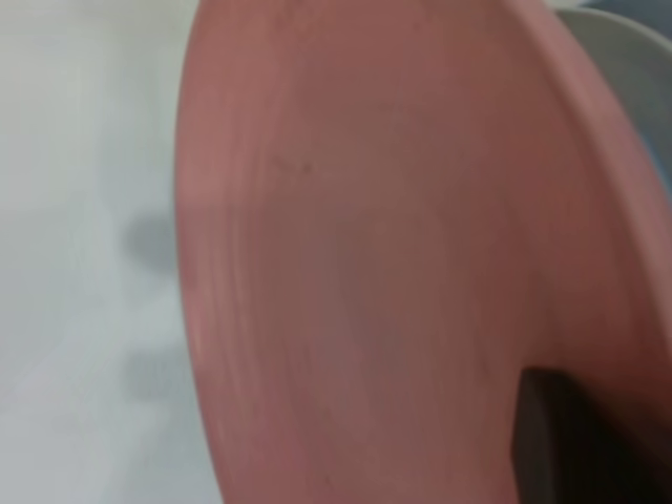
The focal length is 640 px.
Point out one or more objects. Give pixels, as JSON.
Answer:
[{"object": "plate", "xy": [378, 263]}]

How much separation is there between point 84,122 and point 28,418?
0.151 metres

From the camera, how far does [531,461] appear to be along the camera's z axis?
0.109 meters

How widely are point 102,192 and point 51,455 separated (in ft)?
0.441

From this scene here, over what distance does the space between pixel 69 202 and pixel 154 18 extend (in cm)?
10.6

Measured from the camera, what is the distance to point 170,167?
34.0 cm

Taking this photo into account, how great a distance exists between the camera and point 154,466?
1.107 feet

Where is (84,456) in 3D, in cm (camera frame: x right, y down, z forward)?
(-12.5, 10.1, 32.7)

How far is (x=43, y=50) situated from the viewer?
12.70 inches

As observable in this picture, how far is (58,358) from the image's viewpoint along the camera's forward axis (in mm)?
323

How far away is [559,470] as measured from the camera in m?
0.089

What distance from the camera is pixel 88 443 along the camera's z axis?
1.074ft

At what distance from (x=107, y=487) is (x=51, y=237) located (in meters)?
0.131

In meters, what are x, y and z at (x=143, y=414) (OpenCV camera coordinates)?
(-0.098, 0.082, 0.335)

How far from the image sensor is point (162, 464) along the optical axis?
338mm
